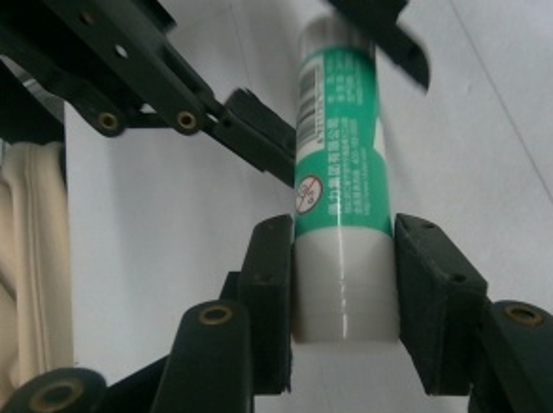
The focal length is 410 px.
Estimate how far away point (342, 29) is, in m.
0.101
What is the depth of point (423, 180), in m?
0.151
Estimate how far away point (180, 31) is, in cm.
21.1
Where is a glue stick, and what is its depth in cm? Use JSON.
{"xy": [344, 280], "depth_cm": 7.6}
